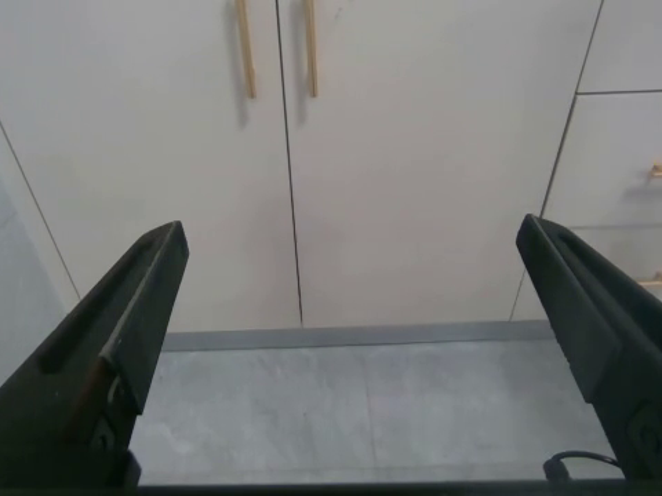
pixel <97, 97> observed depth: 61.5cm
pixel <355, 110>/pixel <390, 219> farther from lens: Pixel <390, 219>
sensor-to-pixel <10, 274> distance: 70.4cm
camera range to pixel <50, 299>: 80.8cm
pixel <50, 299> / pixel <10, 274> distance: 11.6cm
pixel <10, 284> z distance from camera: 70.3cm
